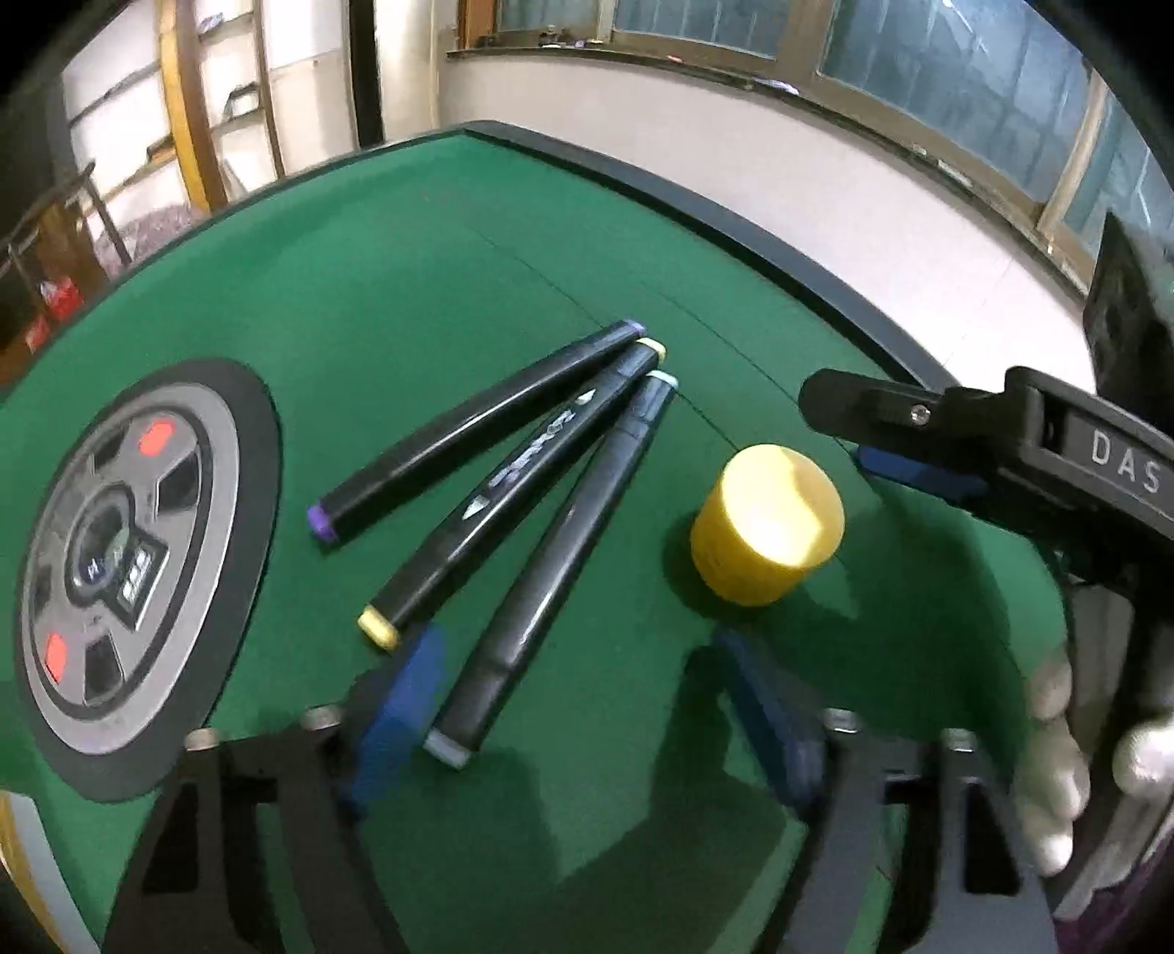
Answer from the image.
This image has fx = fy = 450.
**Should I advise someone starting from the yellow jar to search to the right in the image for the long black bar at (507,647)?
(a) no
(b) yes**
(a) no

**If I tell you to grab whichever is farther left in the image, which do you take, the long black bar or the yellow jar?
(a) the long black bar
(b) the yellow jar**
(a) the long black bar

